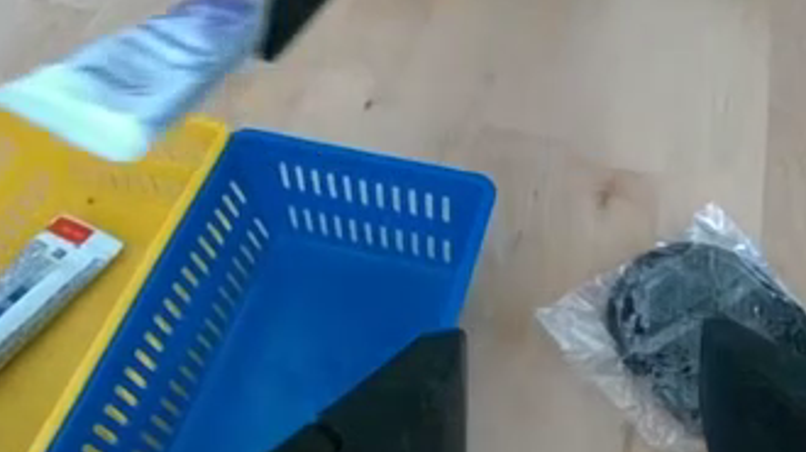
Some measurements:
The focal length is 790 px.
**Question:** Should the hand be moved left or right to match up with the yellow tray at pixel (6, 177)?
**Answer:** Left.

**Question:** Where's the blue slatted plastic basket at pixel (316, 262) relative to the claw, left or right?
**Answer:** Left.

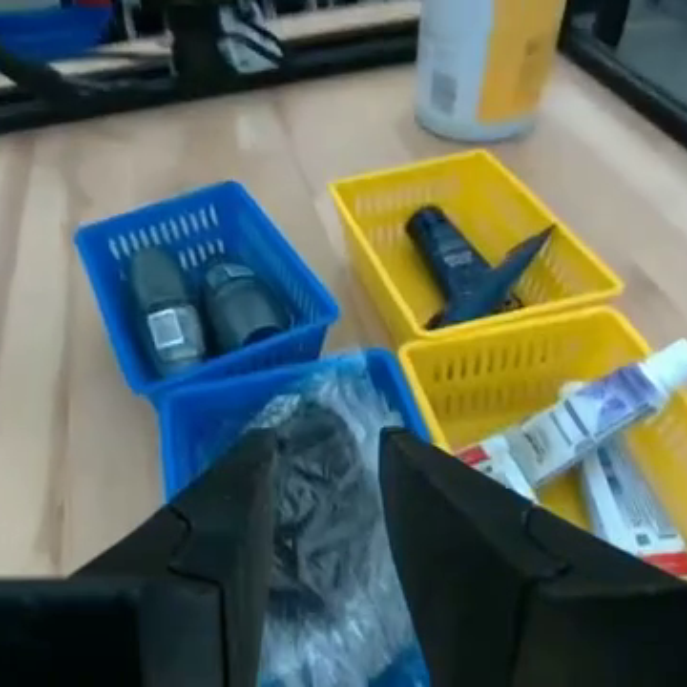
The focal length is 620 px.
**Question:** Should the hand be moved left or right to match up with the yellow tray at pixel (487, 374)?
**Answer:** Right.

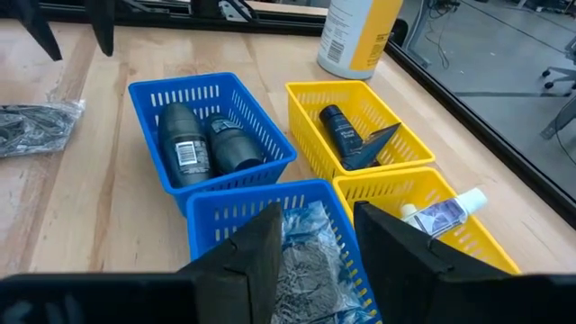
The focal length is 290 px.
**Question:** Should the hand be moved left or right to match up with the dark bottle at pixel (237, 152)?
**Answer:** Left.

